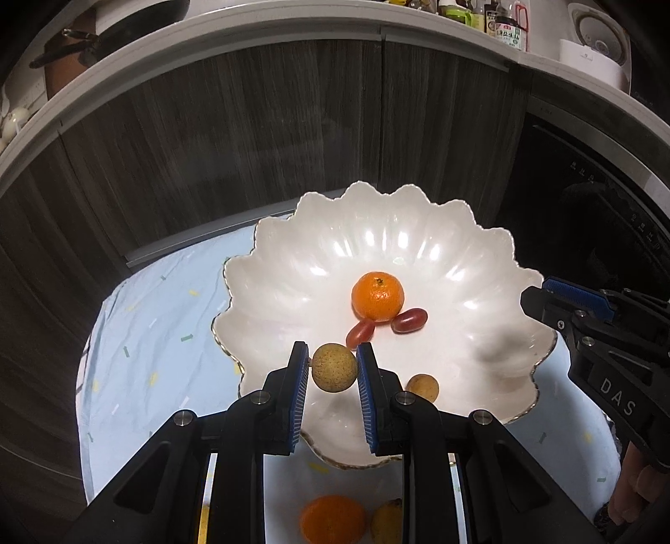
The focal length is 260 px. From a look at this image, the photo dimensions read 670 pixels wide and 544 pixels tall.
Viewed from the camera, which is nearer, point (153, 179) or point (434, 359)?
point (434, 359)

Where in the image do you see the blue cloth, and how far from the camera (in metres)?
[146, 334], 0.236 metres

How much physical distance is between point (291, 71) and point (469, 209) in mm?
337

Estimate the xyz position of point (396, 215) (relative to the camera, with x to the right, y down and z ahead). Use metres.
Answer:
(0.075, -0.080, 0.284)

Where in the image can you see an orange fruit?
[333,520]

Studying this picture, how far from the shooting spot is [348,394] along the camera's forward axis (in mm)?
191

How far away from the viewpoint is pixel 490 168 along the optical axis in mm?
558

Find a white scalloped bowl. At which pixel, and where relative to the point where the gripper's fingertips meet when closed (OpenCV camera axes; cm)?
(418, 234), offset (10.0, -9.2, 14.9)

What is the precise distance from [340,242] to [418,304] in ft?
0.357

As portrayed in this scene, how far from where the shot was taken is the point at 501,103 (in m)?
0.412

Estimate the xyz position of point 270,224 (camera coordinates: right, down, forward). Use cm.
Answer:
(-6.2, -6.0, 24.9)

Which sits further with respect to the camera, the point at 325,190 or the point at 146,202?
the point at 325,190

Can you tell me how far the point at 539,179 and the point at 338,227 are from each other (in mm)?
577

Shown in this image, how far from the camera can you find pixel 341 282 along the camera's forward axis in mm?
271

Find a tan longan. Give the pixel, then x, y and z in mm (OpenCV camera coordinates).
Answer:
(423, 386), at (67, 76, 170)

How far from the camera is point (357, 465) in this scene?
0.106 metres

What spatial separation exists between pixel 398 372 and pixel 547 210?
2.014 feet

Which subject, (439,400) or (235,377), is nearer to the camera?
(439,400)

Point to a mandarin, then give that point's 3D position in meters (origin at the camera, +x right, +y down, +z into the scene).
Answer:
(377, 296), at (0.038, 0.010, 0.215)

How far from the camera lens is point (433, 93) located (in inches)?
14.89

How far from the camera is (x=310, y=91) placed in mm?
335

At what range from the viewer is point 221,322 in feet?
0.572
